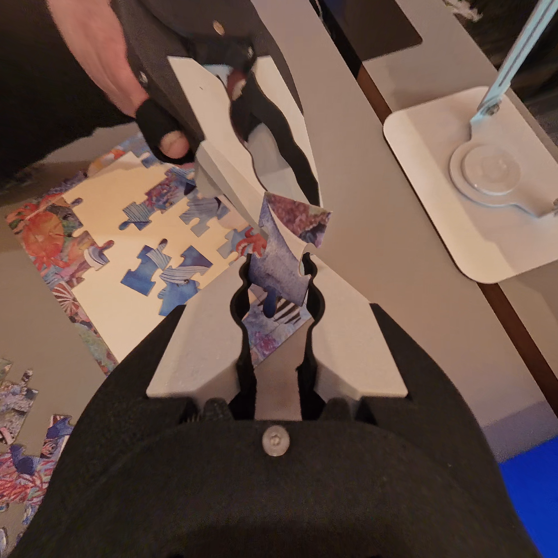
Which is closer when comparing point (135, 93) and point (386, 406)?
point (386, 406)

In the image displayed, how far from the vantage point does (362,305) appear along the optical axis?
93 millimetres

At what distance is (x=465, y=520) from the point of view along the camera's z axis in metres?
0.040

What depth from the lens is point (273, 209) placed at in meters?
0.108

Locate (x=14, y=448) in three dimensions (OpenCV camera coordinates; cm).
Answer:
(-23.4, 15.0, 20.7)

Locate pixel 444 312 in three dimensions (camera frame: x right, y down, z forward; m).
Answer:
(0.166, 0.034, 0.234)

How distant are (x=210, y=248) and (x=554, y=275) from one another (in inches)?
14.17

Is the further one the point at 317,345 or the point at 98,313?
the point at 98,313

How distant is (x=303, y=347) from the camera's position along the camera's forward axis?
0.227 metres

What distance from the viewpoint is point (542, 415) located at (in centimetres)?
21.1

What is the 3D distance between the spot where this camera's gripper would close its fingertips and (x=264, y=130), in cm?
9.6

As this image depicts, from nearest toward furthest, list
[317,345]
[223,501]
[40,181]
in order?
[223,501], [317,345], [40,181]

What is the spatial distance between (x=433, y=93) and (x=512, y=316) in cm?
28.4

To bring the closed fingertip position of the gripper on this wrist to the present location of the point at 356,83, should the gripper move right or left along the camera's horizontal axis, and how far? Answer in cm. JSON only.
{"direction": "right", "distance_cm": 10.0}

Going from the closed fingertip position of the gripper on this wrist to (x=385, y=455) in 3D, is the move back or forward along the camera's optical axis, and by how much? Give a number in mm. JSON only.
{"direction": "back", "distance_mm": 105}

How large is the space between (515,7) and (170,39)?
2.484 m

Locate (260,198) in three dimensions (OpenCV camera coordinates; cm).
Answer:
(-1.1, -4.7, 13.6)

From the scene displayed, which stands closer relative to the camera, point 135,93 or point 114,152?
point 135,93

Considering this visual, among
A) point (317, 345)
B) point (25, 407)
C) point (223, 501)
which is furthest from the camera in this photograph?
point (25, 407)

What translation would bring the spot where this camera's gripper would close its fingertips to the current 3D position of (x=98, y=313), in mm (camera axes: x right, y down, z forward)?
(-183, 49, 84)

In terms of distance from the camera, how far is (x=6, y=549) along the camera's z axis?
0.190 metres

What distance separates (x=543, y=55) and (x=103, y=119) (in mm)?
2202

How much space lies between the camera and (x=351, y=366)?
0.069 m

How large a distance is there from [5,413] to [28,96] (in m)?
0.271

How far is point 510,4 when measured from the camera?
141.9 centimetres

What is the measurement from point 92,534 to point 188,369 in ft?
0.110

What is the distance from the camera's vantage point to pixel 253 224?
14.4cm
